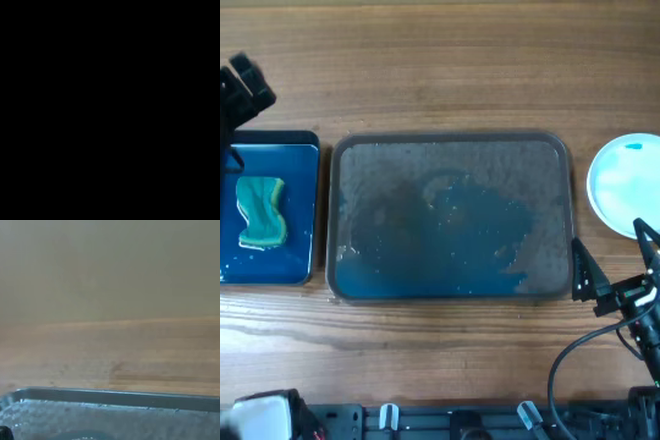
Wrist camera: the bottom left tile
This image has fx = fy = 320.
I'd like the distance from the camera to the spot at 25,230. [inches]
29in
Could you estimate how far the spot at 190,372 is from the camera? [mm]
461mm
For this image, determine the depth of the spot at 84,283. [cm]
74cm
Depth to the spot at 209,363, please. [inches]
19in
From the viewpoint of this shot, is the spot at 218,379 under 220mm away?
no
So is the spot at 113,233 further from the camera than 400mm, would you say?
yes
